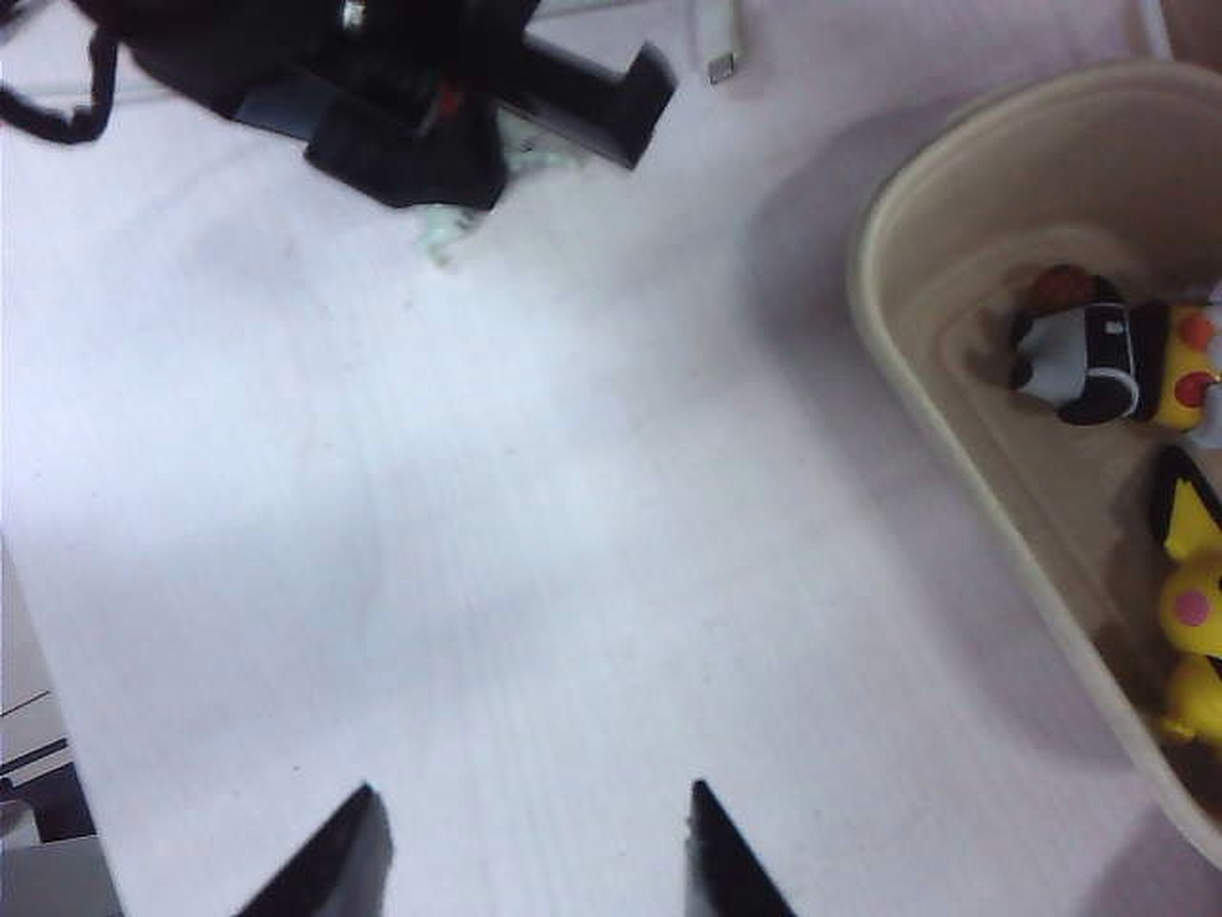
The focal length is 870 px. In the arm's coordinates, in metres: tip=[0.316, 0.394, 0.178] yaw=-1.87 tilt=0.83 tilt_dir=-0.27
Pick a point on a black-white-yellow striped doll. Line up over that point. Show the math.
Black-white-yellow striped doll: at (1104, 365)
Where the gripper would land: (610, 742)
Offset right in the picture ≈ 0.121 m
Offset up in the picture ≈ 0.093 m
Picture right, in the arm's axes = (cos(yaw), sin(yaw)) = (cos(-1.87), sin(-1.87)) = (-0.295, -0.956)
Picture up, in the arm's axes = (-sin(yaw), cos(yaw)) = (0.956, -0.295)
Move = offset right × picture right + offset up × picture up = 0.121 × (-0.295, -0.956) + 0.093 × (0.956, -0.295) = (0.053, -0.143) m
Target = tip + move = (0.316, 0.394) + (0.053, -0.143) = (0.369, 0.251) m
Distance to move = √(0.053² + (-0.143)²) = 0.153 m
Lined up already (within 0.02 m)? 0.153 ≥ 0.02, so no
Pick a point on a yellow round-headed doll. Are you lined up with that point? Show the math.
Yellow round-headed doll: at (1194, 612)
Where the gripper would land: (610, 742)
Offset right in the picture ≈ 0.138 m
Offset up in the picture ≈ 0.034 m
Picture right, in the arm's axes = (cos(yaw), sin(yaw)) = (cos(-1.87), sin(-1.87)) = (-0.295, -0.956)
Picture up, in the arm's axes = (-sin(yaw), cos(yaw)) = (0.956, -0.295)
Move = offset right × picture right + offset up × picture up = 0.138 × (-0.295, -0.956) + 0.034 × (0.956, -0.295) = (-0.008, -0.142) m
Target = tip + move = (0.316, 0.394) + (-0.008, -0.142) = (0.308, 0.252) m
Distance to move = √((-0.008)² + (-0.142)²) = 0.142 m
Lined up (within 0.02 m)? 0.142 ≥ 0.02, so no
